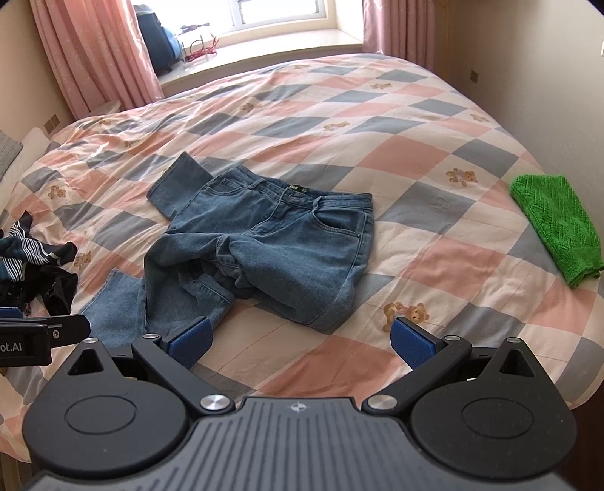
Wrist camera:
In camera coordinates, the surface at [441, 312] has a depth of 0.393 m.
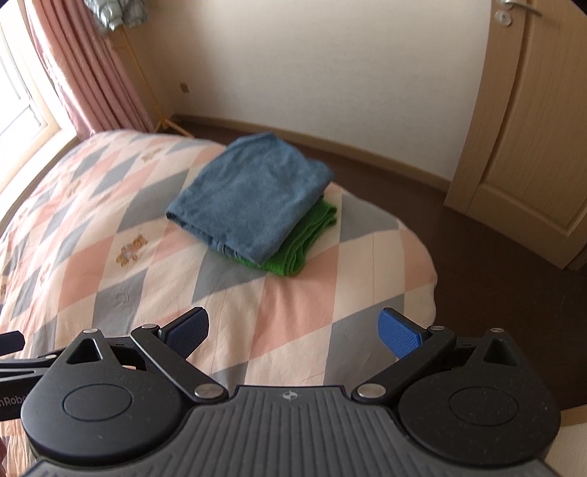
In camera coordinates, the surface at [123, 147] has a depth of 0.789 m.
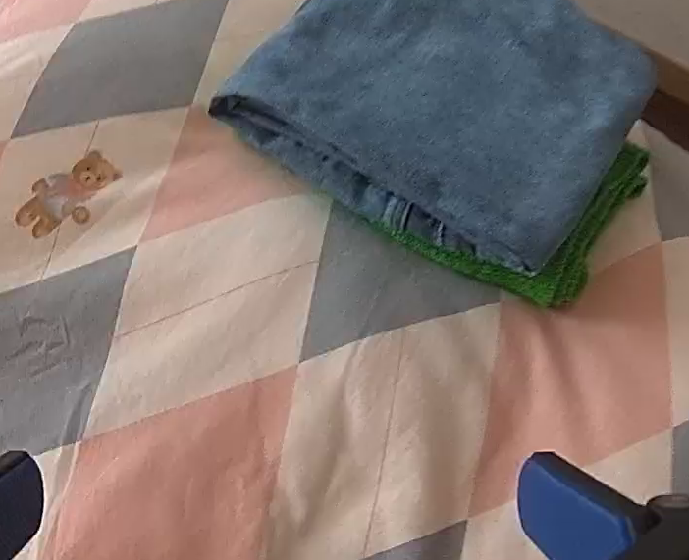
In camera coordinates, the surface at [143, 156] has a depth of 0.503 m.
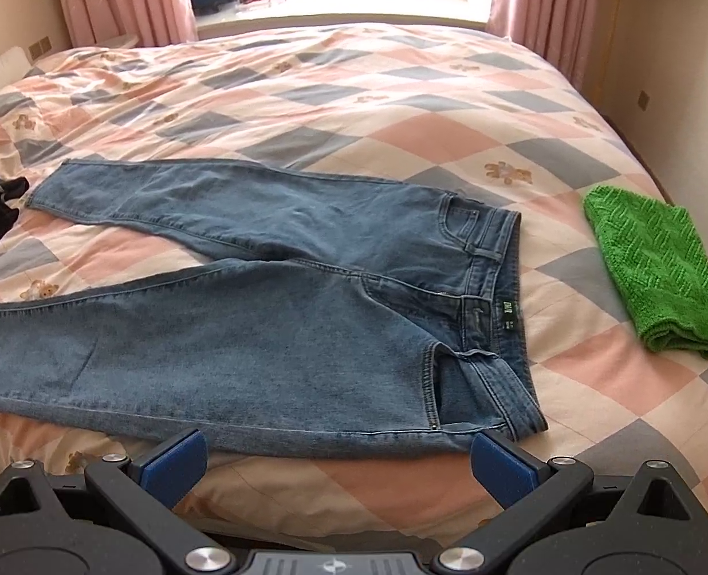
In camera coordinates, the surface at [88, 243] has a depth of 0.592 m.
